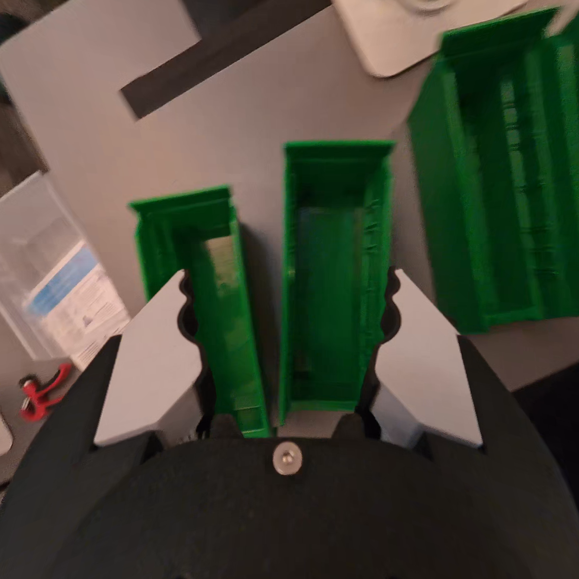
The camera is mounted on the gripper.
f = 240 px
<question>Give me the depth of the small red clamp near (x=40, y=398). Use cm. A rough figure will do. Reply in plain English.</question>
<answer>From where the picture was taken, the small red clamp near (x=40, y=398) is about 56 cm away.</answer>
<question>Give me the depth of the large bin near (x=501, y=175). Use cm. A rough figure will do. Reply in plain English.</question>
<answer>From where the picture was taken, the large bin near (x=501, y=175) is about 29 cm away.</answer>
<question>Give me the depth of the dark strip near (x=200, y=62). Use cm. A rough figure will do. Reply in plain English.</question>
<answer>From where the picture was taken, the dark strip near (x=200, y=62) is about 33 cm away.</answer>
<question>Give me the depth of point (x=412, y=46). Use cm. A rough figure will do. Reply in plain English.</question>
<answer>From where the picture was taken, point (x=412, y=46) is about 31 cm away.</answer>
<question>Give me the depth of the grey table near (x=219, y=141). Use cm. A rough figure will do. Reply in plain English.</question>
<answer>From where the picture was taken, the grey table near (x=219, y=141) is about 33 cm away.</answer>
